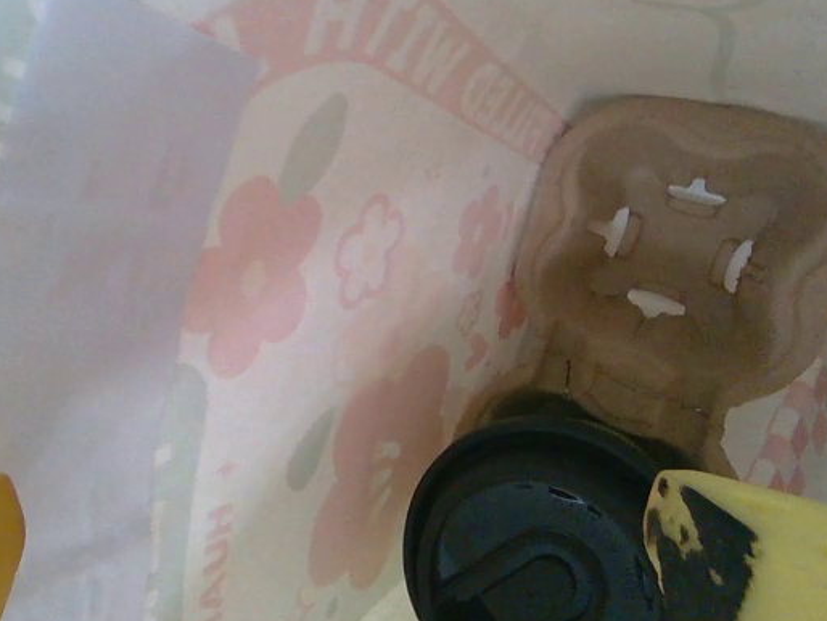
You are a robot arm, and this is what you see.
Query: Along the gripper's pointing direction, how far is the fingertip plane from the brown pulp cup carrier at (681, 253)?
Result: It's 186 millimeters.
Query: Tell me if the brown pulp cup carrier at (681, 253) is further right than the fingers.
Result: Yes.
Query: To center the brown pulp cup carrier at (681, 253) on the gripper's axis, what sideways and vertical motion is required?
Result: You'd move 157 millimeters right and 45 millimeters down.
